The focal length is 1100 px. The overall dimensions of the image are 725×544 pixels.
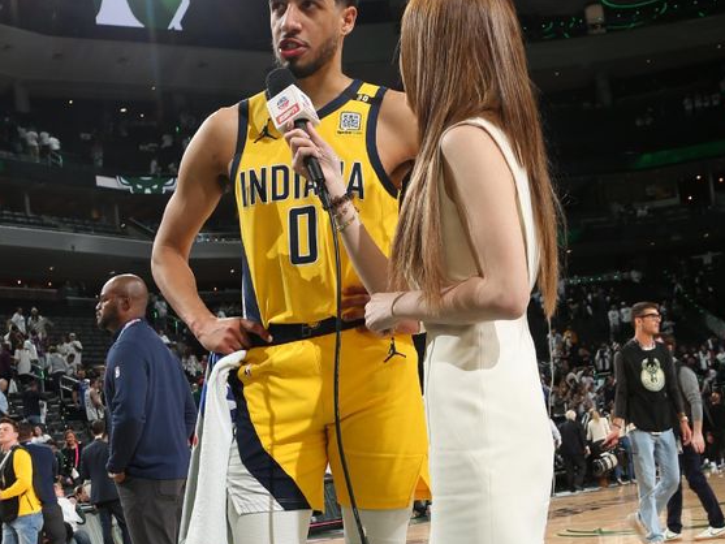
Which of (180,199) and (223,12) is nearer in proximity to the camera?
(180,199)

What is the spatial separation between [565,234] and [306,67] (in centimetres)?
82

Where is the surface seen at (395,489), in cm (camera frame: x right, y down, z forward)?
(8, 54, 269)

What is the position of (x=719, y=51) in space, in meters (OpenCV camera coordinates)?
(12.93, -8.00, 40.32)

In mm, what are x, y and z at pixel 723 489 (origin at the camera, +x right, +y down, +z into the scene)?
(4861, 2943, 14940)

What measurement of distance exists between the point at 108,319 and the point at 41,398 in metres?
14.6

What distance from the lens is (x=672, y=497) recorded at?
9.48 meters

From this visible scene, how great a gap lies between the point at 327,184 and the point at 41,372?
20.9 m

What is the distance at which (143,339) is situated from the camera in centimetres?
558

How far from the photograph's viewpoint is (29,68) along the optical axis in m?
34.8

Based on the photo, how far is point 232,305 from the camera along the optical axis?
35.8m

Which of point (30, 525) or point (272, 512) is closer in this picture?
point (272, 512)

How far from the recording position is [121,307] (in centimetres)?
550

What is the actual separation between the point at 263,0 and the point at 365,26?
3.73 m

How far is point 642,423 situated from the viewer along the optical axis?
8.82m

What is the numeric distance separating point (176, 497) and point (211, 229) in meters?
30.9

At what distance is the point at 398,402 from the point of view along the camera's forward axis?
2.75 m

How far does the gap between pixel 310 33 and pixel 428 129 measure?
2.44 feet

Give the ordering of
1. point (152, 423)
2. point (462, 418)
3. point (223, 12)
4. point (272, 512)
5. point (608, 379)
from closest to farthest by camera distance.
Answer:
point (462, 418)
point (272, 512)
point (152, 423)
point (608, 379)
point (223, 12)

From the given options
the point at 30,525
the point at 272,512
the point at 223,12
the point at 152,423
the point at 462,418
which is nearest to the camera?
the point at 462,418

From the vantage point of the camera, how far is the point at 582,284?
3776 cm

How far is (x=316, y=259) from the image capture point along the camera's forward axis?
2738 millimetres

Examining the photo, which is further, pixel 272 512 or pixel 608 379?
pixel 608 379
